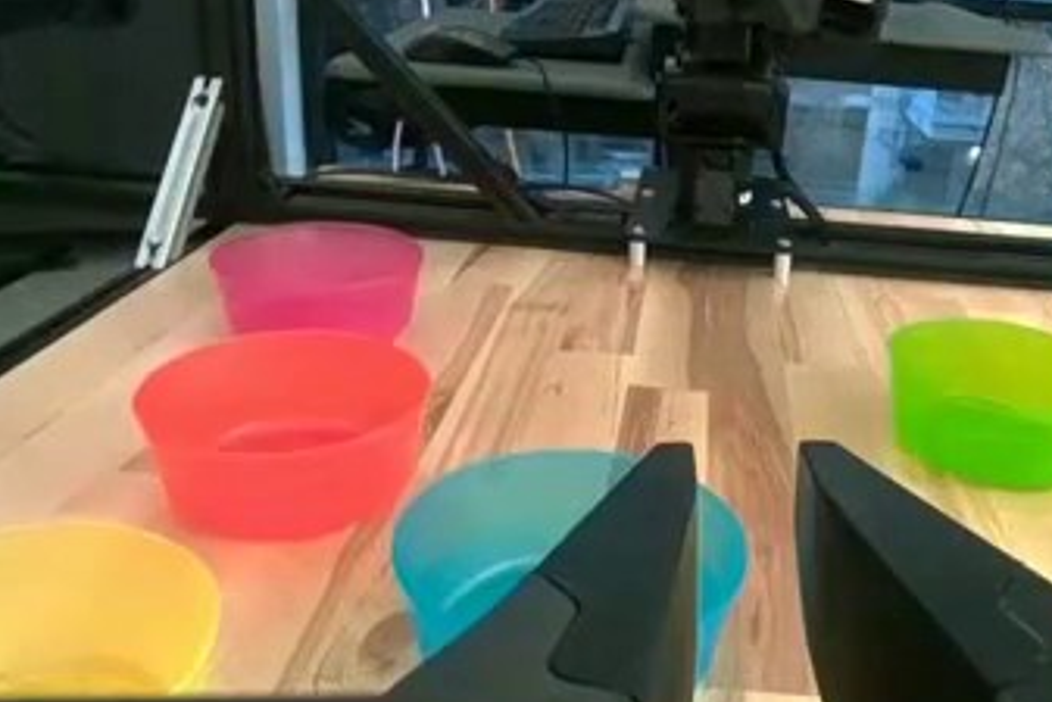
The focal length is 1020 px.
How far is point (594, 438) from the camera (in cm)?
50.1
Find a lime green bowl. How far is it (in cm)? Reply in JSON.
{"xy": [978, 416], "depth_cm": 47.2}
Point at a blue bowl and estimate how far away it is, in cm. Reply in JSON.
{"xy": [479, 528], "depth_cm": 37.7}
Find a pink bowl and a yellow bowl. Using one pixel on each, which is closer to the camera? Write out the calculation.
Pink bowl: pixel (335, 260), depth ≈ 63.9 cm
Yellow bowl: pixel (57, 609), depth ≈ 32.7 cm
Comparison: 32.7 < 63.9
Closer to the camera: yellow bowl
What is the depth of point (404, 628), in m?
0.360
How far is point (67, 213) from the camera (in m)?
0.785
